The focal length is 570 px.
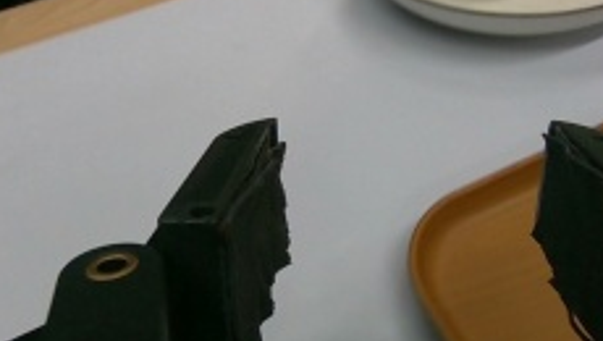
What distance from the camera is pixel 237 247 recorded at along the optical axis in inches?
3.11

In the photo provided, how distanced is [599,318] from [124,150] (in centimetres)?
24.9

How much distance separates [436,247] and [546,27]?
0.418 ft

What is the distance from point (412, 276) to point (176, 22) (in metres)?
0.24

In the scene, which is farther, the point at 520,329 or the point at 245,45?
the point at 245,45

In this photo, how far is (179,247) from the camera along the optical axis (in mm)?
77

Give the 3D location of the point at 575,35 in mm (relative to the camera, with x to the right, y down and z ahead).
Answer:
(146, -72, 288)

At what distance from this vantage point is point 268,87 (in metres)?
0.30

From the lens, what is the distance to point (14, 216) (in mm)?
275

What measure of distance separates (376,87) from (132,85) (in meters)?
0.14

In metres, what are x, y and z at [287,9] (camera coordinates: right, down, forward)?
(-0.008, -0.099, 0.349)

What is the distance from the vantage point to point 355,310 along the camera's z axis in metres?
0.21

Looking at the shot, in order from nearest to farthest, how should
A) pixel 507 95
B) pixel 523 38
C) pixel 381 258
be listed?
pixel 381 258 < pixel 507 95 < pixel 523 38

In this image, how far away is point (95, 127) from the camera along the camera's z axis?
0.31 m

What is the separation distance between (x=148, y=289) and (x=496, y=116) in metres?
0.22

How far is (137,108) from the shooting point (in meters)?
0.31

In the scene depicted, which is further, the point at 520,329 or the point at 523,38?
the point at 523,38

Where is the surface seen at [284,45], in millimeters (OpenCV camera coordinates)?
(-9, -71, 324)

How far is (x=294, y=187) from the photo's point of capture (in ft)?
0.84

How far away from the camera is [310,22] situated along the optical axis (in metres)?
0.34

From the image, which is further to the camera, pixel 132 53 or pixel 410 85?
pixel 132 53

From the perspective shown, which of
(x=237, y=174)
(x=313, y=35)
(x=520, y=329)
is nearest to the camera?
(x=237, y=174)

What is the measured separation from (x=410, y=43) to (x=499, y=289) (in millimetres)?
156
